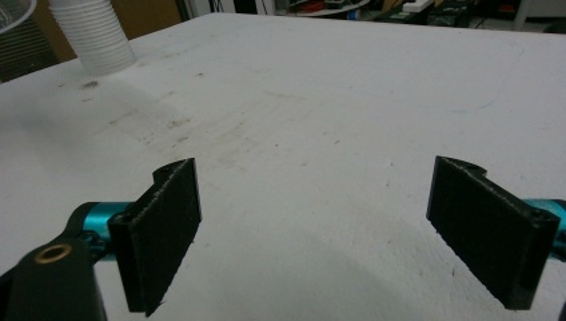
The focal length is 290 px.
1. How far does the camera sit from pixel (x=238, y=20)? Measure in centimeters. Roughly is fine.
About 55 cm.
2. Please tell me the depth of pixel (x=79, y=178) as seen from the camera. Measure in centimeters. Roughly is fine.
About 22 cm.
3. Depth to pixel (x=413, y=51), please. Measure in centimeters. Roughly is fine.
About 32 cm.
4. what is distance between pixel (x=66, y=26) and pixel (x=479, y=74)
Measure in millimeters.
About 477 mm.
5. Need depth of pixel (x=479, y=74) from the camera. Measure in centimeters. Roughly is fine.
About 26 cm.
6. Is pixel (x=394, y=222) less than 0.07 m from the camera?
No.
